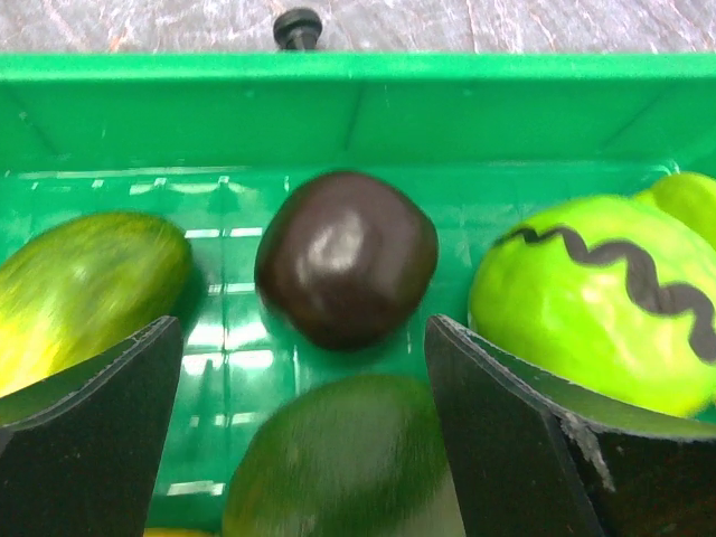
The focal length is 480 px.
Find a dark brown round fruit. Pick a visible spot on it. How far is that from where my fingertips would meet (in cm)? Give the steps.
Where the fingertips would meet: pixel (303, 326), depth ~ 14.9 cm
Dark brown round fruit: pixel (346, 257), depth ~ 15.6 cm
Forward = object depth - fingertip depth = 15.6 - 14.9 = 0.7 cm
Right of the fingertips ~ 1.4 cm
Down from the fingertips ~ -2.1 cm
Total distance = sqrt(forward**2 + right**2 + down**2) = sqrt(0.7**2 + 1.4**2 + (-2.1)**2) = 2.6 cm
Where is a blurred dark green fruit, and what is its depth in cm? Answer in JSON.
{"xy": [339, 459], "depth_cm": 13.7}
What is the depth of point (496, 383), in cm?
9.4
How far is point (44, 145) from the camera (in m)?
0.193
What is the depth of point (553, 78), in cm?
17.7
